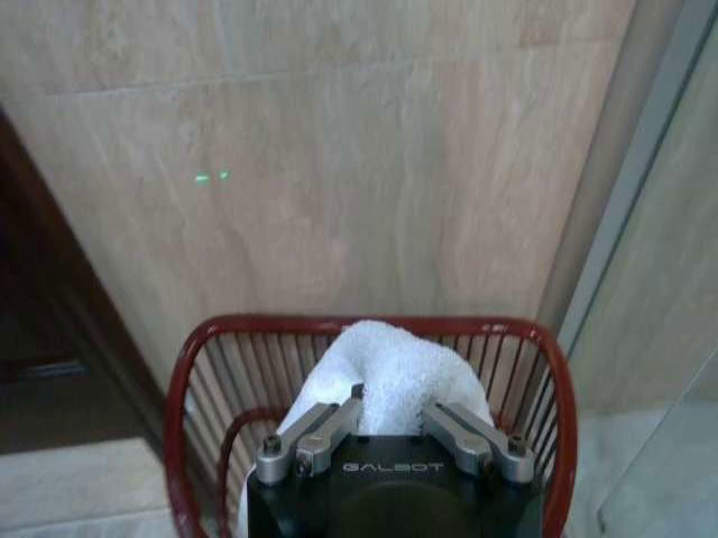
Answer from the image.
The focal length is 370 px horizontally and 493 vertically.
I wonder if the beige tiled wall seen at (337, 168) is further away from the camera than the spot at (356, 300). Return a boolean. false
